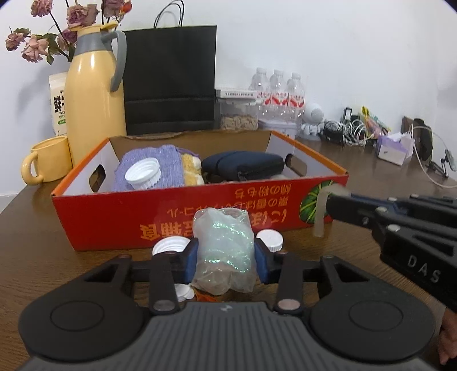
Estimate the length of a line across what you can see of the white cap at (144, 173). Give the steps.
True size ~ 3.8 cm
Edge pixels: (130, 185), (159, 163)
Size in the image = sqrt((159 - 130)**2 + (185 - 163)**2) = 36 px
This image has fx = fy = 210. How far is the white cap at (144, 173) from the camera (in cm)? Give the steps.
Depth = focal length * true size / size in the image = 210 * 3.8 / 36 = 22.2 cm
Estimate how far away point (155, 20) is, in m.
0.454
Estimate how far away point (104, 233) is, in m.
0.182
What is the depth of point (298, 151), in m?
0.330
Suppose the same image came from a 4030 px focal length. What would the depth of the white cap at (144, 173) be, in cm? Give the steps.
Depth = focal length * true size / size in the image = 4030 * 3.8 / 36 = 425.4 cm
